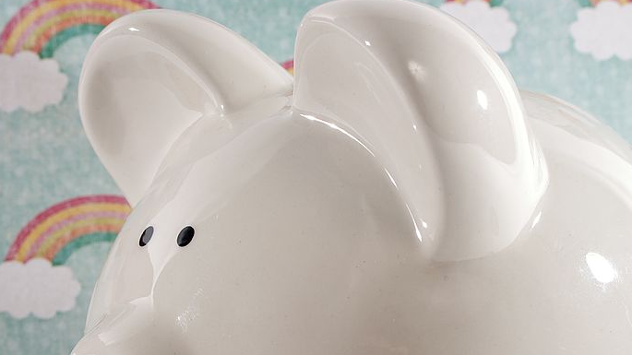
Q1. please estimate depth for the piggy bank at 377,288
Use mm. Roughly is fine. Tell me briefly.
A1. Relative to the camera, the piggy bank at 377,288 sits at a depth of 385 millimetres.

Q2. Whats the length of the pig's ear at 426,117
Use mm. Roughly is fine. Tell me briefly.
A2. The span of the pig's ear at 426,117 along its longest direction is 75 millimetres.

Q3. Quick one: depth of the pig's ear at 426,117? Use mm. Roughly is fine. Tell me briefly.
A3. The estimated depth of the pig's ear at 426,117 from the camera is 379 millimetres.

